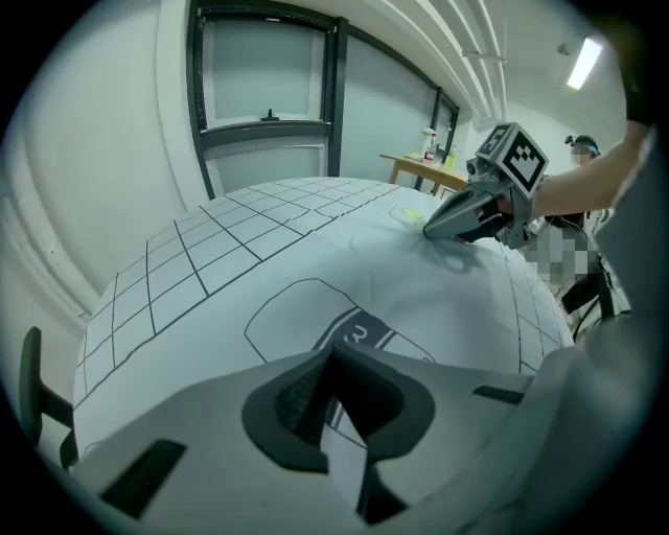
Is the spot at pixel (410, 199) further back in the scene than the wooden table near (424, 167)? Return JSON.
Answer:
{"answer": false}
